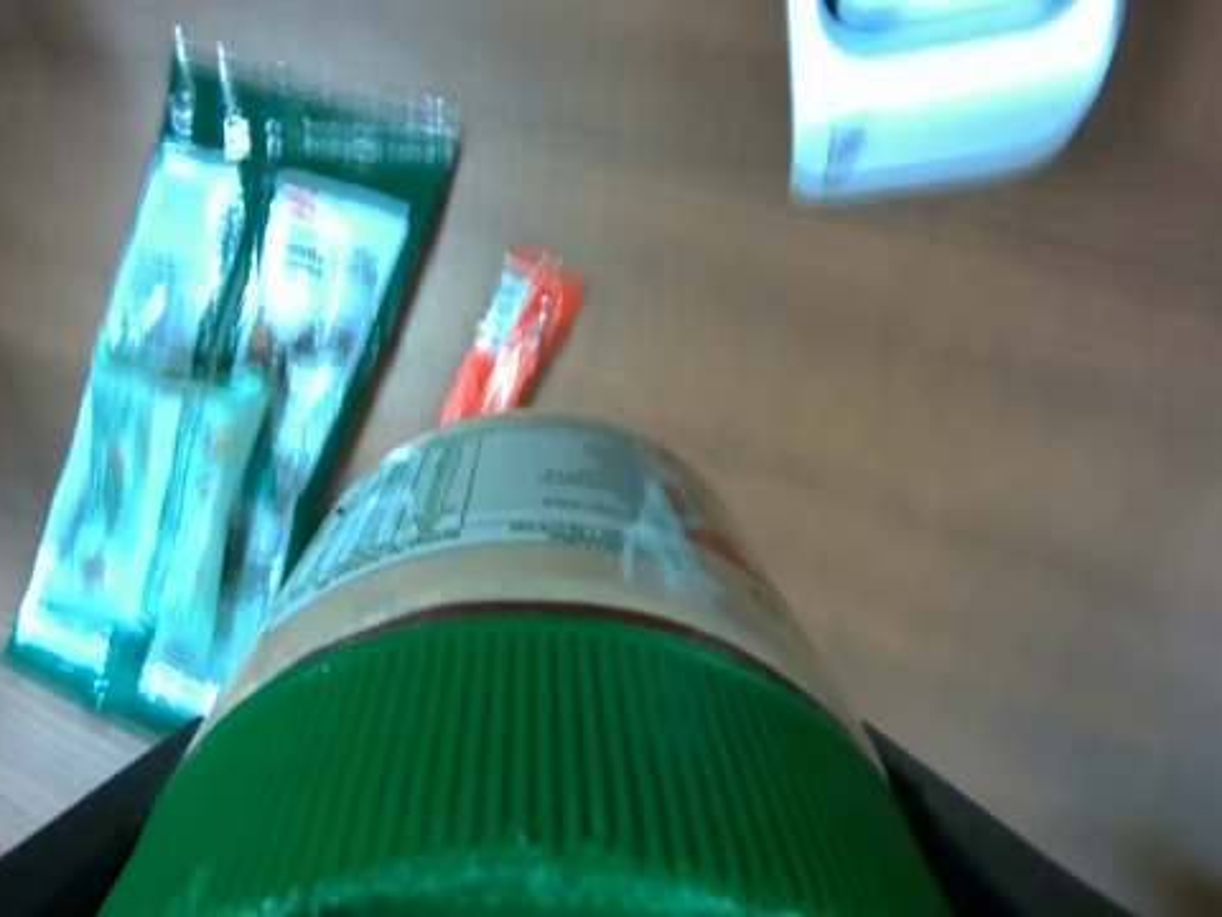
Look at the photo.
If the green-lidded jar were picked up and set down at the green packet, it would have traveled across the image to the left.
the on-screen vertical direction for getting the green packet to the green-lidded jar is down
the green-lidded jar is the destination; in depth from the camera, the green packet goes closer
